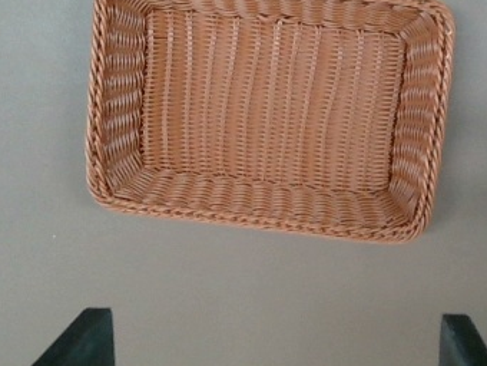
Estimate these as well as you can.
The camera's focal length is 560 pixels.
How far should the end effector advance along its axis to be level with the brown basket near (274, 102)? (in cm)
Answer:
approximately 43.7cm
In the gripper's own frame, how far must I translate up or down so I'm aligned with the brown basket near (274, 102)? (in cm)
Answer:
up 5.8cm
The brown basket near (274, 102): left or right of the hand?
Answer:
left
